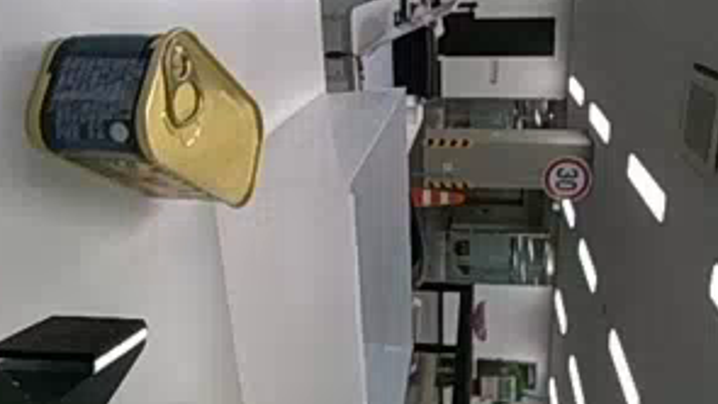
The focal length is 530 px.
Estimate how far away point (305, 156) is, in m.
0.36
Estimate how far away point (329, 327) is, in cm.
33.1
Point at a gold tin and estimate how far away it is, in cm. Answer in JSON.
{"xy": [147, 118], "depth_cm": 18.5}
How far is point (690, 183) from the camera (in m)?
4.29
